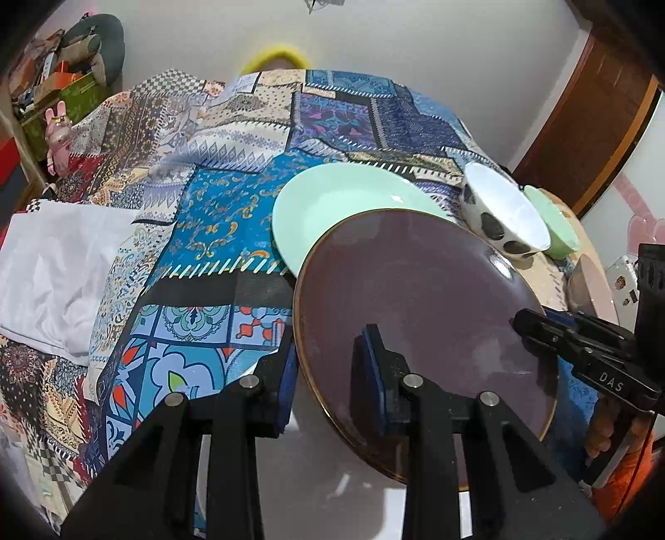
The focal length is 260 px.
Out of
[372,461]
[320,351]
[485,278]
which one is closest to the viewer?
[372,461]

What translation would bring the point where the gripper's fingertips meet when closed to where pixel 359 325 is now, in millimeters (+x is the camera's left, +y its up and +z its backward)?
(-14, 5, -3)

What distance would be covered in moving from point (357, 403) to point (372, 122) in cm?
60.8

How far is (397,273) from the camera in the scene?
0.162m

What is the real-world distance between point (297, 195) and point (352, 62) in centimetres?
138.4

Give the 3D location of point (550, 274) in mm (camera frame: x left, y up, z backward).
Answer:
(-294, -7, -255)

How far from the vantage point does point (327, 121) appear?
0.488 m

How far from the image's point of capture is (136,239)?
0.290 metres

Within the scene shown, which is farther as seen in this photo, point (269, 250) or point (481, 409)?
point (269, 250)

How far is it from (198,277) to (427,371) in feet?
0.587

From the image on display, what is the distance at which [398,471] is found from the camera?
8.0 cm

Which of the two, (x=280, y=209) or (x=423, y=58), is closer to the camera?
(x=280, y=209)

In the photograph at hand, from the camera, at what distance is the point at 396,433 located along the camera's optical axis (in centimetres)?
6.6

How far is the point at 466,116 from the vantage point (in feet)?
4.783

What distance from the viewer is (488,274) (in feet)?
0.592

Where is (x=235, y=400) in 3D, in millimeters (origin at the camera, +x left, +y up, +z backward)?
(30, -41, -67)

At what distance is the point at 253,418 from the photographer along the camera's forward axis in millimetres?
65

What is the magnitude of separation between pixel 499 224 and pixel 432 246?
0.342 ft

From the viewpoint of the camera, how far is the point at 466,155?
0.476 m

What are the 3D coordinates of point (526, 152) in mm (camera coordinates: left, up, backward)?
(-1759, 1063, -1651)

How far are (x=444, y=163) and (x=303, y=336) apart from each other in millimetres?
488

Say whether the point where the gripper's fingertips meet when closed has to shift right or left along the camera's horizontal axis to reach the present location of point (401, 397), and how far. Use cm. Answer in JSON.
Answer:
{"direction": "right", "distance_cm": 2.2}

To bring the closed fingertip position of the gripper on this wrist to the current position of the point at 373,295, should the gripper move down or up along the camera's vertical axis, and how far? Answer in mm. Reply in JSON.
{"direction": "up", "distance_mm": 19}

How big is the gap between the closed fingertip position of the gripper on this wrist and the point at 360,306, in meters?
0.023

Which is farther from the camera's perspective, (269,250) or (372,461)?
(269,250)

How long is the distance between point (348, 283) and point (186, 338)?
0.393ft

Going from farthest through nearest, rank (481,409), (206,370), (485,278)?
(485,278)
(206,370)
(481,409)
